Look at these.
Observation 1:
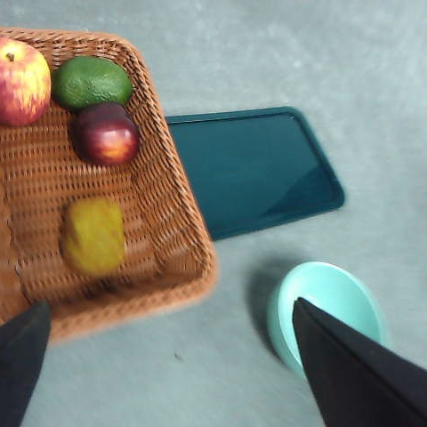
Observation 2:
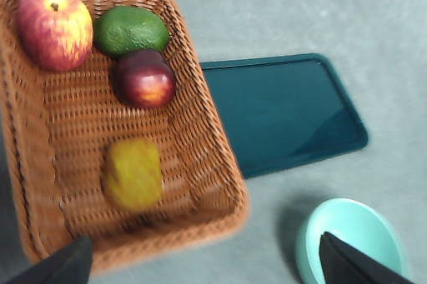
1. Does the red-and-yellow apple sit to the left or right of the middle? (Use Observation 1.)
Left.
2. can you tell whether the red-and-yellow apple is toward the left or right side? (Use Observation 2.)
Left.
